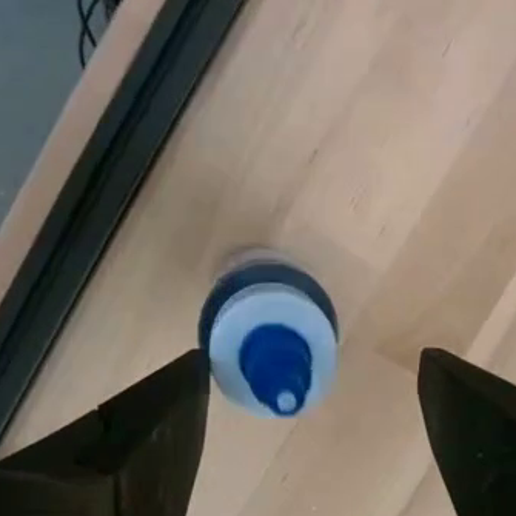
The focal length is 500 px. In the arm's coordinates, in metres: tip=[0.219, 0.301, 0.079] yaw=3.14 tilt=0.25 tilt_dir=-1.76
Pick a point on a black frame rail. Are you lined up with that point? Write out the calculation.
Black frame rail: at (70, 231)
Going straight down, the gripper lands at: (320, 369)
Error right in the picture: about -0.077 m
Error up in the picture: about 0.031 m
Picture right, in the arm's axes = (cos(yaw), sin(yaw)) = (cos(3.14), sin(3.14)) = (-1.000, 0.002)
Picture up, in the arm's axes = (-sin(yaw), cos(yaw)) = (-0.002, -1.000)
Move = error right * picture right + error up * picture up = -0.077 * (-1.000, 0.002) + 0.031 * (-0.002, -1.000) = (0.077, -0.031) m
Target = tip + move = (0.219, 0.301) + (0.077, -0.031) = (0.296, 0.270) m
Distance to move = sqrt(0.077^2 + (-0.031)^2) = 0.083 m
Lined up (within 0.02 m)? 0.083 >= 0.02, so no
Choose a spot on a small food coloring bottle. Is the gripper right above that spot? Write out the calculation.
Small food coloring bottle: at (270, 335)
Going straight down, the gripper lands at: (320, 369)
Error right in the picture: about -0.012 m
Error up in the picture: about 0.011 m
Picture right, in the arm's axes = (cos(yaw), sin(yaw)) = (cos(3.14), sin(3.14)) = (-1.000, 0.002)
Picture up, in the arm's axes = (-sin(yaw), cos(yaw)) = (-0.002, -1.000)
Move = error right * picture right + error up * picture up = -0.012 * (-1.000, 0.002) + 0.011 * (-0.002, -1.000) = (0.012, -0.011) m
Target = tip + move = (0.219, 0.301) + (0.012, -0.011) = (0.231, 0.290) m
Distance to move = sqrt(0.012^2 + (-0.011)^2) = 0.016 m
Lined up (within 0.02 m)? 0.016 < 0.02, so yes
